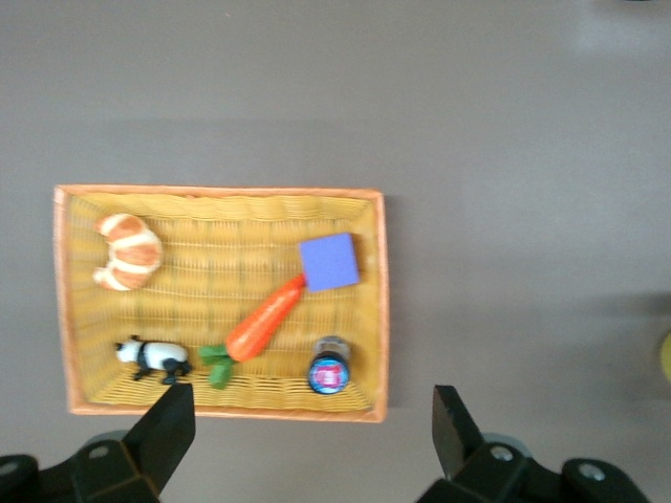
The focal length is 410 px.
The end effector reaches the basket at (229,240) with its fingertips after moving 14 cm to the left, 5 cm up and 39 cm forward.
